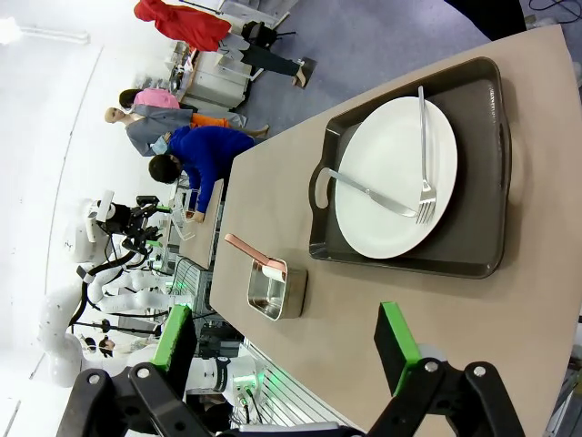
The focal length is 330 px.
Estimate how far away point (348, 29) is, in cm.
233.5
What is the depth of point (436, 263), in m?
0.406
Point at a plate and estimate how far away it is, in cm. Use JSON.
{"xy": [380, 159], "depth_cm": 53.3}
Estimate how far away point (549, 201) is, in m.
0.284
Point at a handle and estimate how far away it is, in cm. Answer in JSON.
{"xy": [229, 237], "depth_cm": 67.3}
